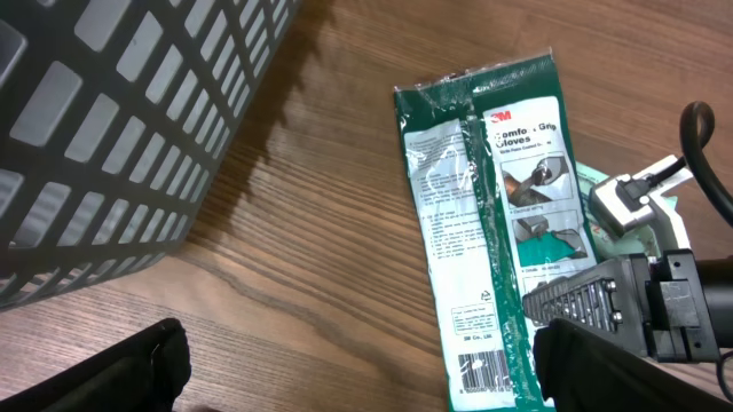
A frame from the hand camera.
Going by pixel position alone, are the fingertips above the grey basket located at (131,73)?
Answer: No.
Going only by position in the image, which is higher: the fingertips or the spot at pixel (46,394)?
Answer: The fingertips.
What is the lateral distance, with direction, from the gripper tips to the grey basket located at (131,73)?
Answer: Left by 95 mm.
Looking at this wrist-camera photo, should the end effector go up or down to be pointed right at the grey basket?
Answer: Up.
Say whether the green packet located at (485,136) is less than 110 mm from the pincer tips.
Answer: No.
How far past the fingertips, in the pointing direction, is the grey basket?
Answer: 86 mm.
